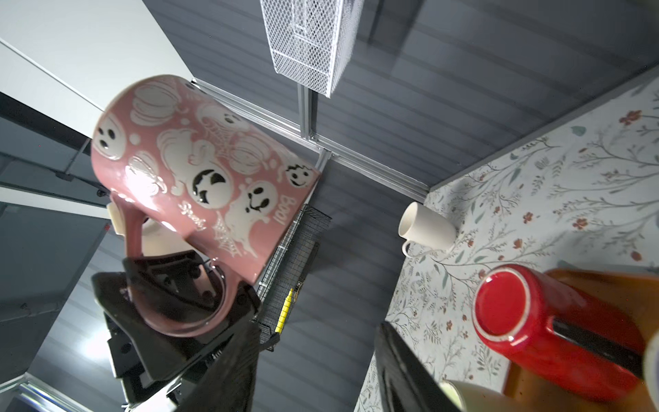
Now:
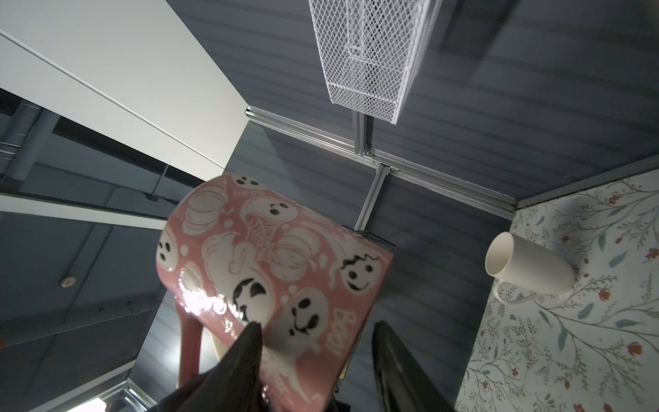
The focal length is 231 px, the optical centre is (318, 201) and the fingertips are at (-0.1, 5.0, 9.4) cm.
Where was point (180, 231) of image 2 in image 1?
[128, 120]
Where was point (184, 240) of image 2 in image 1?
[133, 129]
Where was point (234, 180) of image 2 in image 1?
[183, 83]
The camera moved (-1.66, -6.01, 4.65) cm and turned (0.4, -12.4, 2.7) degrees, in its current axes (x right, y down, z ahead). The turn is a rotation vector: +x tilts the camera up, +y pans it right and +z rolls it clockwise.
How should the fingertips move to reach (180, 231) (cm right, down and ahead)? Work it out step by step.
Same point in image 1: (128, 120)
Lens distortion: small, but non-square pixels can throw off triangulation
Depth by eye ≈ 12.3 cm
Right of the camera = (x − centre x) × depth / focal length = (180 − 318) × 12.3 / 231 = -7.3 cm
Down from the camera = (y − centre y) × depth / focal length = (231 − 201) × 12.3 / 231 = 1.6 cm
Offset = (right, down, depth) − fingertips = (-7.3, 1.6, 12.3) − (-0.1, 5.0, 9.4) = (-7.2, -3.4, 2.9) cm
Is that point where the fingertips would close? no
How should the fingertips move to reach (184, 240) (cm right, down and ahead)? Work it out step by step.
Same point in image 1: (133, 129)
Lens distortion: small
Without the rotation = (133, 129) rotated by (-0.4, 12.4, -2.7) degrees = (202, 147)
Disparity in y = 147 − 240 = -93 px
Pixels from centre = 147 − 201 = -54 px
Depth = (focal length × move down − pixels from centre × move ahead) / disparity = (231 × (-6.01) − (-54) × 4.65) / (-93) = (-1388.31 − (-251.1)) / (-93) = -1137.21 / (-93) = 12.2 cm
Right of the camera = (x − centre x) × depth / focal length = (184 − 318) × 12.2 / 231 = -7.1 cm
Down from the camera = (y − centre y) × depth / focal length = (240 − 201) × 12.2 / 231 = 2.1 cm
Offset = (right, down, depth) − fingertips = (-7.1, 2.1, 12.2) − (-0.1, 5.0, 9.4) = (-7.0, -2.9, 2.8) cm
Is that point where the fingertips would close? no
